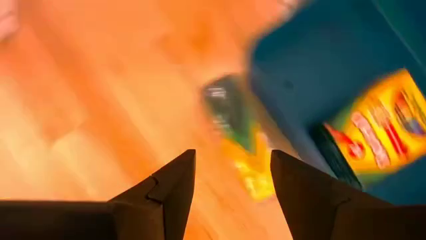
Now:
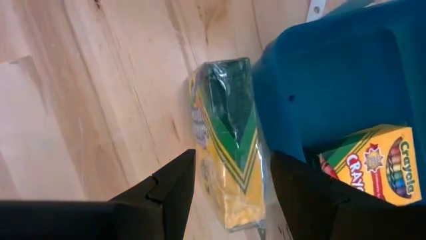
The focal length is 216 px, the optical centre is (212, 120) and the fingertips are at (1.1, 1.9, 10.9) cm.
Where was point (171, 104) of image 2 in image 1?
[192, 124]
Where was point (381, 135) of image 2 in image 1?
[378, 91]
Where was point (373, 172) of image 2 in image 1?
[384, 125]
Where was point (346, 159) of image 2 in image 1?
[351, 120]
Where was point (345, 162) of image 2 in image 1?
[352, 122]
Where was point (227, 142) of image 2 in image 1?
[238, 137]
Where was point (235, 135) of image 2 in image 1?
[242, 130]
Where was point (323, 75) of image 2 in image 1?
[310, 56]
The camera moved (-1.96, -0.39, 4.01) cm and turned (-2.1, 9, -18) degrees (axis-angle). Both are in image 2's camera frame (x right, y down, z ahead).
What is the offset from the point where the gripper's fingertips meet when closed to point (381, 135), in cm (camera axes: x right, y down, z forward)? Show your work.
In image 1: (378, 91)
Lens distortion: small
Without the rotation = (378, 91) rotated by (2.1, -9, 18) degrees = (332, 129)
Parallax in x = 332 - 381 = -49 px
Pixels from centre = 332 - 212 = 120 px
Depth = (focal length * move right - pixels from centre * move ahead) / parallax = (216 * (-1.96) - 120 * 4.01) / (-49) = (-423.36 - 481.2) / (-49) = -904.56 / (-49) = 18.5 cm
Right of the camera = (x - centre x) * depth / focal length = (381 - 212) * 18.5 / 216 = 14.5 cm
Down from the camera = (y - centre y) * depth / focal length = (135 - 120) * 18.5 / 216 = 1.3 cm
From the fingertips = (right, down, depth) - fingertips = (14.5, 1.3, 18.5) - (1.1, 1.9, 10.9) = (13.4, -0.6, 7.6) cm
Between the fingers? no
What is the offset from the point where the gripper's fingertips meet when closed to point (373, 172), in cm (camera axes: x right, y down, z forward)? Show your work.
In image 1: (384, 125)
Lens distortion: small
Without the rotation = (384, 125) rotated by (2.1, -9, 18) degrees = (327, 160)
Parallax in x = 327 - 373 = -46 px
Pixels from centre = 327 - 212 = 115 px
Depth = (focal length * move right - pixels from centre * move ahead) / parallax = (216 * (-1.96) - 115 * 4.01) / (-46) = (-423.36 - 461.15) / (-46) = -884.51 / (-46) = 19.2 cm
Right of the camera: about 14.5 cm
Down from the camera: about 4.6 cm
From the fingertips = (right, down, depth) - fingertips = (14.5, 4.6, 19.2) - (1.1, 1.9, 10.9) = (13.4, 2.7, 8.3) cm
Between the fingers? no
